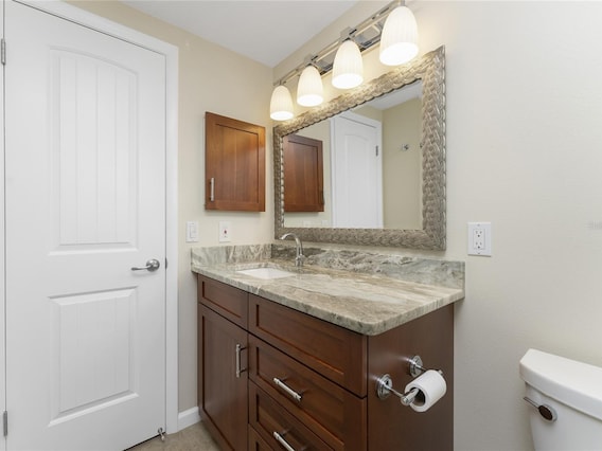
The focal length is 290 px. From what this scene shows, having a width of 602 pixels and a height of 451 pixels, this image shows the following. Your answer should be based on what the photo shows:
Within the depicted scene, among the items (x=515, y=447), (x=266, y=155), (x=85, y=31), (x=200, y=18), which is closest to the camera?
(x=515, y=447)

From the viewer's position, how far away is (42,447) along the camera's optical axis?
1214 mm

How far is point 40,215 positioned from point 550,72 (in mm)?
1988

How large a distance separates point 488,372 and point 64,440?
1.82 meters

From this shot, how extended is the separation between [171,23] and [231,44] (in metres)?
0.35

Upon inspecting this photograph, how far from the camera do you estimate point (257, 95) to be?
6.40ft

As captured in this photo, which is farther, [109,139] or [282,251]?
[282,251]

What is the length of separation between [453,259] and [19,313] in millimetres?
1815

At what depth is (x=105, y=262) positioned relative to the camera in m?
1.36

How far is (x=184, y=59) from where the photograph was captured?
163 cm

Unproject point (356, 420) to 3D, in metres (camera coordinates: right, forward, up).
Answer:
(0.14, 0.76, -0.51)

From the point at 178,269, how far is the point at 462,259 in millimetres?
1399

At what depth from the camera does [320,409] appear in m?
0.86

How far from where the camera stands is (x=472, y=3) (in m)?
1.10

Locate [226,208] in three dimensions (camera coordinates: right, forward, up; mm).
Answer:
(-462, 1736, 106)

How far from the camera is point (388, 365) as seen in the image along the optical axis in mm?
826

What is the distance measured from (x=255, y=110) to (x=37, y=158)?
4.00 ft

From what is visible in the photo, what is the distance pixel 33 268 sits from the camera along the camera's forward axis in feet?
3.93

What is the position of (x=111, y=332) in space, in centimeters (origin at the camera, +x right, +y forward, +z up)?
(-94, 138, -54)

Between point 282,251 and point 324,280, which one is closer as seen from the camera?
point 324,280

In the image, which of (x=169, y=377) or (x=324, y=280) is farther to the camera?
(x=169, y=377)

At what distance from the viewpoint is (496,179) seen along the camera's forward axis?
1.05 meters

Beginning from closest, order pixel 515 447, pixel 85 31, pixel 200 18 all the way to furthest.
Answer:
pixel 515 447
pixel 85 31
pixel 200 18
